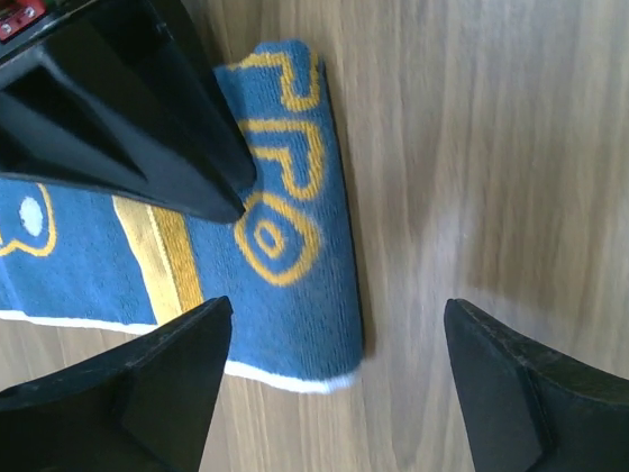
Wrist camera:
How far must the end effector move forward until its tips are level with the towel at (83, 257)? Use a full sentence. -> The towel at (83, 257) lies ahead of the gripper tips, along the gripper axis, by 8 cm.
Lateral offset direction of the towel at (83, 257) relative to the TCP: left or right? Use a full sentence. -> Compared with the jaws, the towel at (83, 257) is off to the left.
